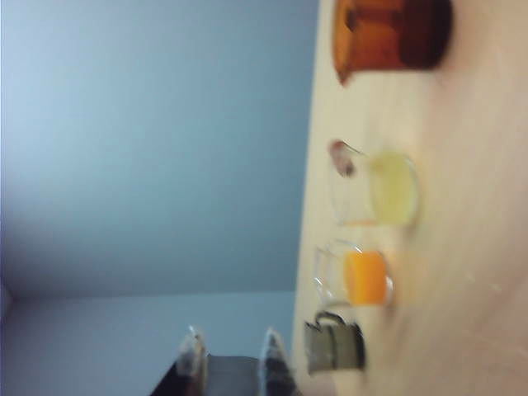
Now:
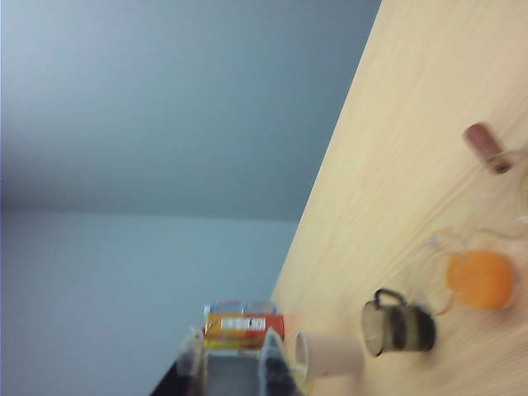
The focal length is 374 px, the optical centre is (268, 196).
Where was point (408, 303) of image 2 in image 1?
[347, 325]
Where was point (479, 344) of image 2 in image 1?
[383, 343]
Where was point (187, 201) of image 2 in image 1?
[218, 279]
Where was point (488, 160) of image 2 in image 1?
[337, 170]
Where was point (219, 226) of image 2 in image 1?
[251, 302]
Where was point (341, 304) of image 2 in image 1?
hidden
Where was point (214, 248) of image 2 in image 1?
[247, 326]
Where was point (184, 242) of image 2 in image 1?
[217, 322]
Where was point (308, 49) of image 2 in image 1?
[308, 125]
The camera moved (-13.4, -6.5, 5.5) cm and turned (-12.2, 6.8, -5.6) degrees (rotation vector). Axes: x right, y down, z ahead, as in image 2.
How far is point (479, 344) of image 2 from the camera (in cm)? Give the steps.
Match in image 1: (383, 343)
Lens distortion: small
Corrected for the turn = (383, 343) rotated by (12.2, -6.8, 5.6) degrees = (321, 262)
Disparity in x = 321 - 479 = -158 px
Pixels from centre = 321 - 268 = 53 px
Depth = (focal length × move right - pixels from centre × move ahead) / disparity = (374 × (-13.4) - 53 × 5.5) / (-158) = (-5011.6 - 291.5) / (-158) = -5303.1 / (-158) = 33.6 cm
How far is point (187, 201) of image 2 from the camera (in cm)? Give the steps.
Match in image 1: (218, 279)
Lens distortion: small
Corrected for the turn = (218, 279) rotated by (12.2, -6.8, 5.6) degrees = (169, 192)
Disparity in x = 169 - 187 = -18 px
Pixels from centre = 169 - 268 = -99 px
Depth = (focal length × move right - pixels from centre × move ahead) / disparity = (374 × (-13.4) - (-99) × 5.5) / (-18) = (-5011.6 - (-544.5)) / (-18) = -4467.1 / (-18) = 248.2 cm
